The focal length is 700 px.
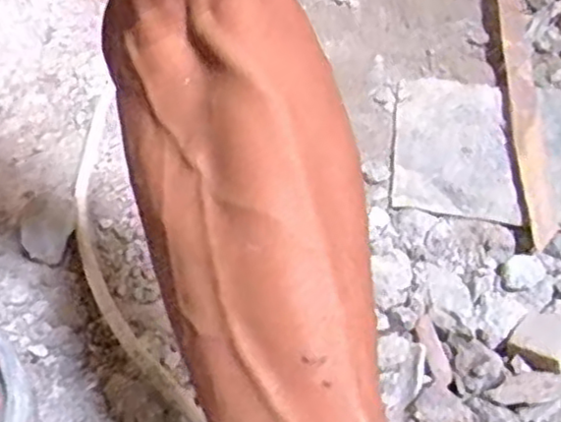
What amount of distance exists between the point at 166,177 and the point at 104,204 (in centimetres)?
27.8

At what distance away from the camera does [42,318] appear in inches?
17.17

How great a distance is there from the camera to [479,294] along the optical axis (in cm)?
44.7

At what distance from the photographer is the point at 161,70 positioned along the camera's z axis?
25.1 centimetres

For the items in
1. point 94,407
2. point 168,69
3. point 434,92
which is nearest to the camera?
point 168,69

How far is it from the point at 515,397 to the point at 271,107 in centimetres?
24.9

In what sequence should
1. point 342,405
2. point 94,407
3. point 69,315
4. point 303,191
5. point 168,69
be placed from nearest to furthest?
point 342,405 → point 303,191 → point 168,69 → point 94,407 → point 69,315

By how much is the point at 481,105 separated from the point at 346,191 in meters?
0.39

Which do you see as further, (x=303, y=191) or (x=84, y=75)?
(x=84, y=75)

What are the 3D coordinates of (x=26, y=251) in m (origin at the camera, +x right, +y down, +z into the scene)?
(-0.170, 0.027, 0.471)

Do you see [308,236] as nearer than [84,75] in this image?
Yes

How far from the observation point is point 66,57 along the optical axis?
0.67 m

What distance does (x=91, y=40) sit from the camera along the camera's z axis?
0.68 m

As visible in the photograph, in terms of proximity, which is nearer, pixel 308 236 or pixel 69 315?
pixel 308 236

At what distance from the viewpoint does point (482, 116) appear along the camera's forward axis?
574mm

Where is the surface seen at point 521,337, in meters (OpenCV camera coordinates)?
(0.144, 0.076, 0.421)

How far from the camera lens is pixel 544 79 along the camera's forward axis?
61.8 cm

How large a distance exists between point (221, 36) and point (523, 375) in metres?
0.27

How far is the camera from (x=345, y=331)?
212 mm

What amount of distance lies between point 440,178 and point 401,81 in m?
0.14

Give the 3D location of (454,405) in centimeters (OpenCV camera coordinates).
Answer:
(9.5, 10.7, 38.7)

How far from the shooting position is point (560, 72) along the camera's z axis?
2.072 feet

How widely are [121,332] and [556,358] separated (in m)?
0.25
